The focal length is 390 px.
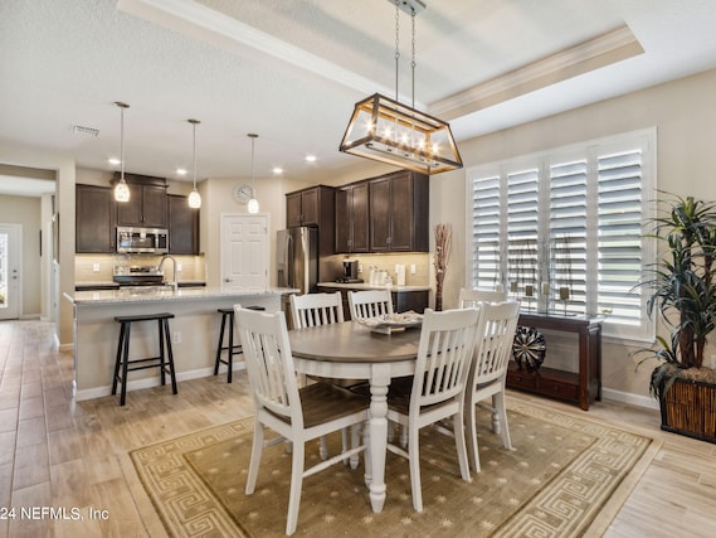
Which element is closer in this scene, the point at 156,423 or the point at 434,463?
the point at 434,463

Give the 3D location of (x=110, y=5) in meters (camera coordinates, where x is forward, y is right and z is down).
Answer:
(2.40, -1.49, -1.58)

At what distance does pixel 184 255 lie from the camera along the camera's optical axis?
7265 mm

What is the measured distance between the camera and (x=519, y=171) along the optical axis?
408 centimetres

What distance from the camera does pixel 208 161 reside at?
586 centimetres

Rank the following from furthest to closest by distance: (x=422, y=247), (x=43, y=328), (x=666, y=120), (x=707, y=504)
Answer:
(x=43, y=328), (x=422, y=247), (x=666, y=120), (x=707, y=504)

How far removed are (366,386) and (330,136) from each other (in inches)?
128

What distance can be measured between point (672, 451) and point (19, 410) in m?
4.94

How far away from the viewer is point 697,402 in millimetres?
2617

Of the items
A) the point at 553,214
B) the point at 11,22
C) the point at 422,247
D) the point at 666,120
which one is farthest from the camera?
the point at 422,247

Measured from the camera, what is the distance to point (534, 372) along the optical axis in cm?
354

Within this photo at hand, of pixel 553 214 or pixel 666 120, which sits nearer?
pixel 666 120

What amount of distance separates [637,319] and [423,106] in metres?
2.84

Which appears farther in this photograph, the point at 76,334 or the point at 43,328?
the point at 43,328

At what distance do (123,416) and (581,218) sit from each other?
4344 mm

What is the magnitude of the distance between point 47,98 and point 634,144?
527 cm

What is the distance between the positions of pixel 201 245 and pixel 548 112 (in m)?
5.93

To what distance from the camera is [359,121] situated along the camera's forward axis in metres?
4.15

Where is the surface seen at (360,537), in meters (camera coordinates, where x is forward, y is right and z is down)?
(1.73, 0.01, 1.20)

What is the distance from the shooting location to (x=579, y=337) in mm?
3215

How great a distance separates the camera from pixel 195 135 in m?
4.68

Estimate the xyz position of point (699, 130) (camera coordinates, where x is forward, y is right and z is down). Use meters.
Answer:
(2.96, 2.69, -1.09)

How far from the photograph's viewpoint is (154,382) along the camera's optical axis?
3970 mm
